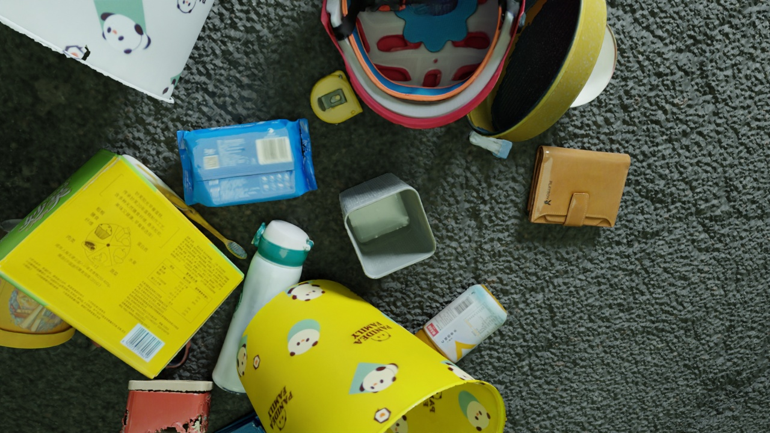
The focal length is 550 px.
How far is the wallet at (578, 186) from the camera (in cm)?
76.2
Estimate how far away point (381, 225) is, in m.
0.632
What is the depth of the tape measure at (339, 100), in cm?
66.6
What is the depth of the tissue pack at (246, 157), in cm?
65.8
